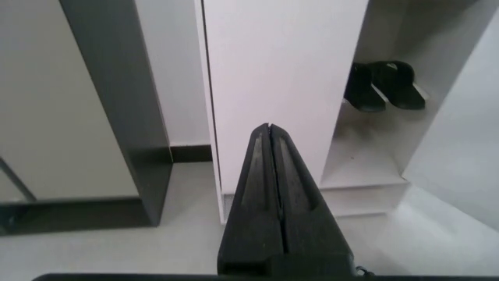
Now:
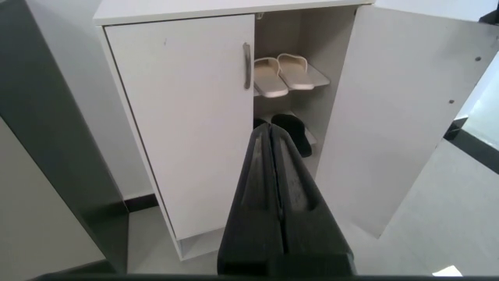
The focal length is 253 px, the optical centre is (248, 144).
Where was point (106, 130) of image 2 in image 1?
[164, 49]
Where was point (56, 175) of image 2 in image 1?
[96, 63]
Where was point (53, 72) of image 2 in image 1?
out of view
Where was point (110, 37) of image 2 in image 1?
out of view
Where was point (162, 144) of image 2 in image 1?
[234, 41]
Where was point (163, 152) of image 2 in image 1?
[233, 56]
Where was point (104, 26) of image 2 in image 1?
out of view
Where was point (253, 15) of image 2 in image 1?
out of view
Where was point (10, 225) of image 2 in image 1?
[41, 125]
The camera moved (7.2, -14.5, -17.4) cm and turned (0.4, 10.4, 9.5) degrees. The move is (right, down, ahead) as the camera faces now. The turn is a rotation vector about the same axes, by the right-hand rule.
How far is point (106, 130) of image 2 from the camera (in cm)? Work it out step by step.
In image 1: (164, 49)
Lens distortion: small
Corrected for the turn = (164, 49) rotated by (-0.4, -10.4, -9.5) degrees = (93, 63)
Parallax in y = 63 - 130 = -67 px
Pixels from centre = 63 - 144 = -81 px
Depth = (focal length * move down - pixels from centre * move ahead) / parallax = (253 * (-14.5) - (-81) * (-17.4)) / (-67) = (-3668.5 - 1409.4) / (-67) = -5077.9 / (-67) = 75.8 cm
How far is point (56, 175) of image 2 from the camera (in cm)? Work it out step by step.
In image 1: (96, 63)
Lens distortion: small
Corrected for the turn = (96, 63) rotated by (-0.4, -10.4, -9.5) degrees = (12, 87)
Parallax in y = 87 - 175 = -88 px
Pixels from centre = 87 - 144 = -57 px
Depth = (focal length * move down - pixels from centre * move ahead) / parallax = (253 * (-14.5) - (-57) * (-17.4)) / (-88) = (-3668.5 - 991.8) / (-88) = -4660.3 / (-88) = 53.0 cm
